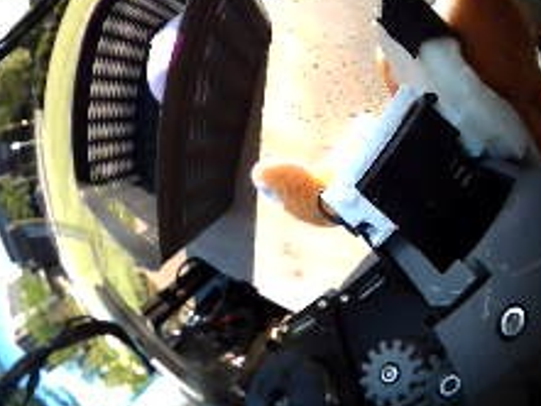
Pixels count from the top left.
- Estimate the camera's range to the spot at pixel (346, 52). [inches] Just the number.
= 6.3
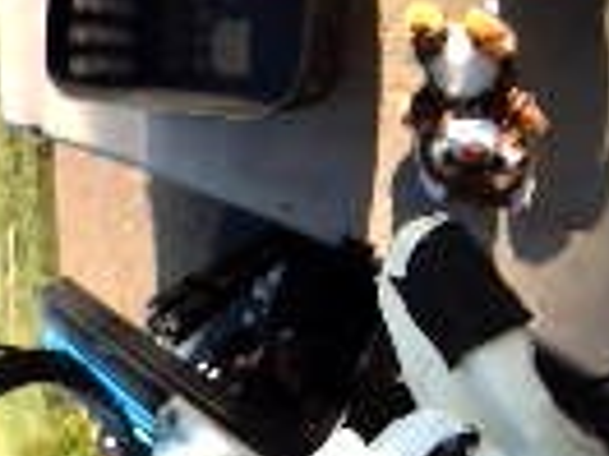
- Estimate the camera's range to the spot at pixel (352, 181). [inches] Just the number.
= 15.6
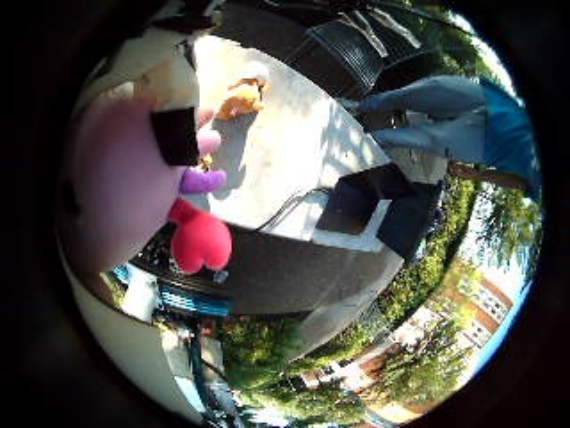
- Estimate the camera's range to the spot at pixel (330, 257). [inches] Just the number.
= 57.5
